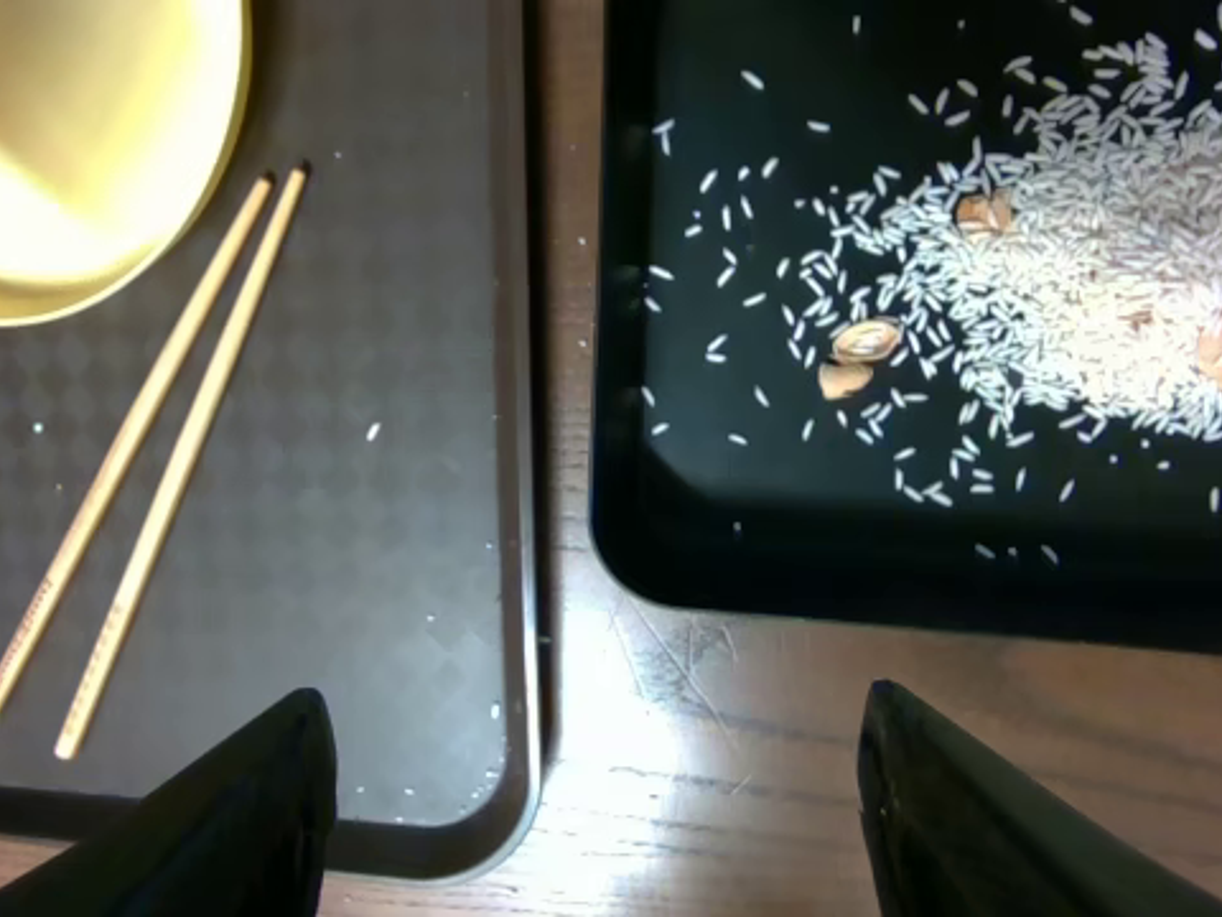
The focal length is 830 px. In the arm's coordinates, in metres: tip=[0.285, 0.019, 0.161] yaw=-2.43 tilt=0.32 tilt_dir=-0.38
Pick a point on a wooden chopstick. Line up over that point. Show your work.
Wooden chopstick: pixel (161, 378)
Where the gripper would land: (665, 485)
Gap right in the picture ≈ -0.173 m
Gap up in the picture ≈ 0.032 m
Picture right, in the arm's axes = (cos(yaw), sin(yaw)) = (cos(-2.43), sin(-2.43)) = (-0.757, -0.653)
Picture up, in the arm's axes = (-sin(yaw), cos(yaw)) = (0.653, -0.757)
Move = gap right * picture right + gap up * picture up = -0.173 * (-0.757, -0.653) + 0.032 * (0.653, -0.757) = (0.152, 0.089) m
Goal = tip + move = (0.285, 0.019) + (0.152, 0.089) = (0.437, 0.108) m
Distance to move = sqrt(0.152^2 + 0.089^2) = 0.176 m
Lined up before moving (within 0.02 m)? 0.176 >= 0.02, so no
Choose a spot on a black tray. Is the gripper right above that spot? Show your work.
Black tray: pixel (772, 531)
Where the gripper would land: (665, 485)
Gap right in the picture ≈ 0.034 m
Gap up in the picture ≈ -0.014 m
Picture right, in the arm's axes = (cos(yaw), sin(yaw)) = (cos(-2.43), sin(-2.43)) = (-0.757, -0.653)
Picture up, in the arm's axes = (-sin(yaw), cos(yaw)) = (0.653, -0.757)
Move = gap right * picture right + gap up * picture up = 0.034 * (-0.757, -0.653) + (-0.014) * (0.653, -0.757) = (-0.035, -0.012) m
Goal = tip + move = (0.285, 0.019) + (-0.035, -0.012) = (0.250, 0.007) m
Distance to move = sqrt((-0.035)^2 + (-0.012)^2) = 0.037 m
Lined up (within 0.02 m)? 0.037 >= 0.02, so no
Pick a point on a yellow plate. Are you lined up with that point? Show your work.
Yellow plate: pixel (59, 179)
Where the gripper would land: (665, 485)
Gap right in the picture ≈ -0.203 m
Gap up in the picture ≈ 0.098 m
Picture right, in the arm's axes = (cos(yaw), sin(yaw)) = (cos(-2.43), sin(-2.43)) = (-0.757, -0.653)
Picture up, in the arm's axes = (-sin(yaw), cos(yaw)) = (0.653, -0.757)
Move = gap right * picture right + gap up * picture up = -0.203 * (-0.757, -0.653) + 0.098 * (0.653, -0.757) = (0.218, 0.058) m
Goal = tip + move = (0.285, 0.019) + (0.218, 0.058) = (0.503, 0.077) m
Distance to move = sqrt(0.218^2 + 0.058^2) = 0.226 m
Lined up (within 0.02 m)? 0.226 >= 0.02, so no
